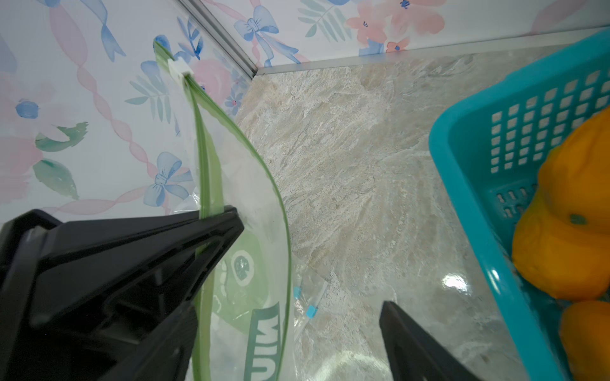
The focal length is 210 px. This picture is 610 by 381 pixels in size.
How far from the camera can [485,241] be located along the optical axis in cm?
14.1

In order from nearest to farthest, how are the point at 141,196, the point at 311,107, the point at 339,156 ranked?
1. the point at 339,156
2. the point at 311,107
3. the point at 141,196

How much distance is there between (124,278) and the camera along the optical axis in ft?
0.288

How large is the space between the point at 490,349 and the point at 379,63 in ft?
1.288

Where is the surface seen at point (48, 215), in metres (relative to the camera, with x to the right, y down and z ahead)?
(-0.130, 0.013, 0.114)

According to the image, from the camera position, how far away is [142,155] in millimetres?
531

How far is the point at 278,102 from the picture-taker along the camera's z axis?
1.652 feet

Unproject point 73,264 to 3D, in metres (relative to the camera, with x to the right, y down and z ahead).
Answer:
(-0.085, 0.027, 0.083)

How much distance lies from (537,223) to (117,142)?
2.255 ft

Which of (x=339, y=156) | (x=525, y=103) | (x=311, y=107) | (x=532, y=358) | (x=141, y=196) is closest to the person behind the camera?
(x=532, y=358)

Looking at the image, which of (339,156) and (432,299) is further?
(339,156)

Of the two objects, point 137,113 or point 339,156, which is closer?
point 339,156

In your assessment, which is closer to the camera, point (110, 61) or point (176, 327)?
point (176, 327)

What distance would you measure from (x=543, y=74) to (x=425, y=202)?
0.143 m

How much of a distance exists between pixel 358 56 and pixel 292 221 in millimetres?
334

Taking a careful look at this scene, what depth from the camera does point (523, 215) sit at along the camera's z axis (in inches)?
7.21

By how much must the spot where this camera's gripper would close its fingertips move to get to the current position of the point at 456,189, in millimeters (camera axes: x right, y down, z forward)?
(123, -52, 64)

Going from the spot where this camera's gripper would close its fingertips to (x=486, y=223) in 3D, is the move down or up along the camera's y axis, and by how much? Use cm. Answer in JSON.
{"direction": "up", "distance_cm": 3.0}

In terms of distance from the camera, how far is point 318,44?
451 millimetres

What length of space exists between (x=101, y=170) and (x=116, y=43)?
0.836 ft

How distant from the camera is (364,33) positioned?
37.7 centimetres

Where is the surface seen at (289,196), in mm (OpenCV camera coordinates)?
(-4, 10, 390)

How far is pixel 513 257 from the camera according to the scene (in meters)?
0.181

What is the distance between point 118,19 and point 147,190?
35.1 centimetres

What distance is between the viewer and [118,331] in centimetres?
9.4

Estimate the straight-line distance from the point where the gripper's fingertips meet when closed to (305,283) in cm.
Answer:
23.6

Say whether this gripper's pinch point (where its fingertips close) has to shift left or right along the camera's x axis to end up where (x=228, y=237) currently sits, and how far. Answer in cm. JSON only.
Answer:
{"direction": "left", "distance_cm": 3.5}
